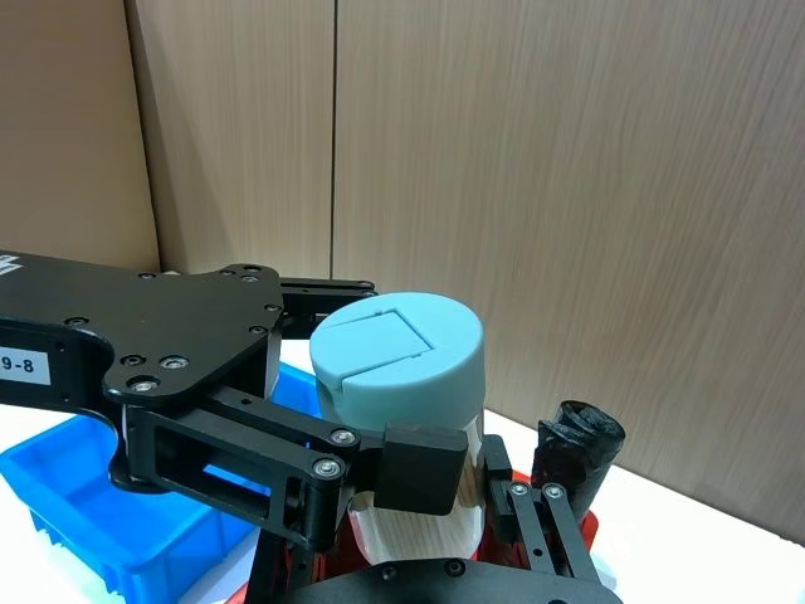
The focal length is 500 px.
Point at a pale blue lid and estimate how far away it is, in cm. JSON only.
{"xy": [398, 357], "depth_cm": 11.8}
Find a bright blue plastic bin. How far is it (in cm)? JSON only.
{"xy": [171, 540], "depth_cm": 33.2}
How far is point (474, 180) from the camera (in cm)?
52.9
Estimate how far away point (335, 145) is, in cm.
61.7
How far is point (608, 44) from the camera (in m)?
0.419
